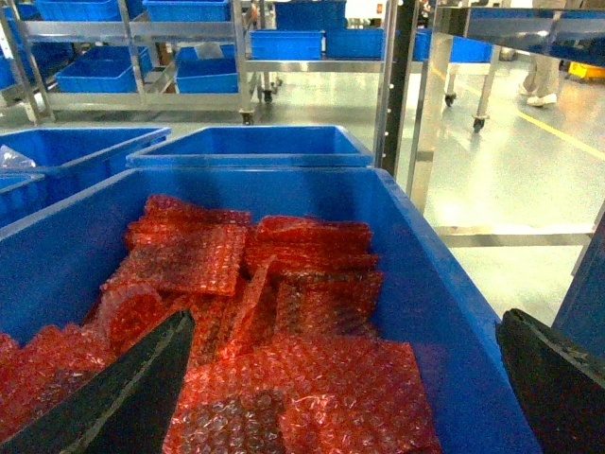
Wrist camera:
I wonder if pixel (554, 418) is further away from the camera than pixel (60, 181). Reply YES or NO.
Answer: NO
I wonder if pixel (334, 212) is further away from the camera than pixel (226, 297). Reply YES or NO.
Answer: YES
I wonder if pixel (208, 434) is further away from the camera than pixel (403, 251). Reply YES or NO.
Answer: NO
